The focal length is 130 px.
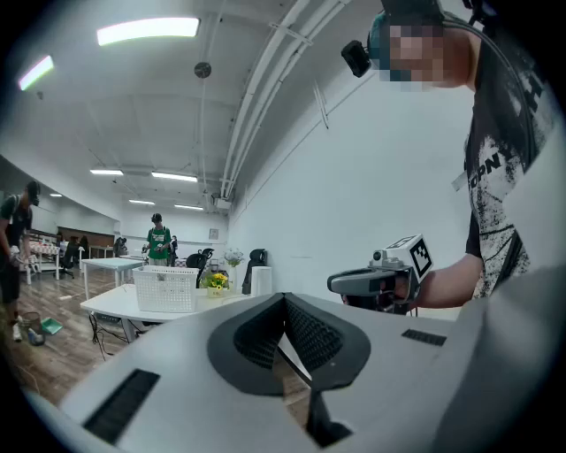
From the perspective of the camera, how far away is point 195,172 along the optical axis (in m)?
3.83

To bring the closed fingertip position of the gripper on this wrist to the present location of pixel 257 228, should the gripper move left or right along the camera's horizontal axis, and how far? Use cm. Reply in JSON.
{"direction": "left", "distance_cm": 42.7}

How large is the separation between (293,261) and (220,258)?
5639mm

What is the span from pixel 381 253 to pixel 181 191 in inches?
259.40

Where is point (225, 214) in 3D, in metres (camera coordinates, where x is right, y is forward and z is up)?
(-2.736, 6.013, 0.629)

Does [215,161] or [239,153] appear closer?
[239,153]

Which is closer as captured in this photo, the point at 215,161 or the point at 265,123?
the point at 265,123

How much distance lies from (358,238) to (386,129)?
0.60 meters

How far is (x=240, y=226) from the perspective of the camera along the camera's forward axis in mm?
3666

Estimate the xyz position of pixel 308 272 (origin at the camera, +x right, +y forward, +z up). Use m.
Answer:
(0.194, 0.997, -0.343)

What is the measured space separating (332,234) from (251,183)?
100.00 inches

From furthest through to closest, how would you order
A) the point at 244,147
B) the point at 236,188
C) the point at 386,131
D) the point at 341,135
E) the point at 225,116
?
1. the point at 236,188
2. the point at 225,116
3. the point at 244,147
4. the point at 341,135
5. the point at 386,131

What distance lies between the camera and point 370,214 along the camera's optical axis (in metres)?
0.60

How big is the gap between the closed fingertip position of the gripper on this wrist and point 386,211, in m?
0.64

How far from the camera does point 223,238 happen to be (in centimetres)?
587.6

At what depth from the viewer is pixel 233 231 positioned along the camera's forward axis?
15.253 feet

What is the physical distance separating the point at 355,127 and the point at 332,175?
349mm

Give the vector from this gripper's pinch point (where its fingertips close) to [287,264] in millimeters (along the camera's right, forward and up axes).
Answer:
(39, 1162, -308)

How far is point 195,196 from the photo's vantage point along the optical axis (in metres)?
5.32

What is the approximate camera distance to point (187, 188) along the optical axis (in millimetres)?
4564

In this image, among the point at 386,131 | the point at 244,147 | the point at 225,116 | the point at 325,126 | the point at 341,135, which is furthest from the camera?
the point at 225,116

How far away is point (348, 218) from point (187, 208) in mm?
6473

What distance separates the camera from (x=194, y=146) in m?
2.77

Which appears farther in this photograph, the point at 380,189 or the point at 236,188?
the point at 236,188

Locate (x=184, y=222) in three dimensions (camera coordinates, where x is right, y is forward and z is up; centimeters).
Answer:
(-445.1, 525.2, 24.2)

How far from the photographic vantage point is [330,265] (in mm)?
810

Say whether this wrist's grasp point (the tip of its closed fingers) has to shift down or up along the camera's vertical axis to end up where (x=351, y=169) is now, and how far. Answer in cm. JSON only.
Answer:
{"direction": "up", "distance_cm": 40.1}
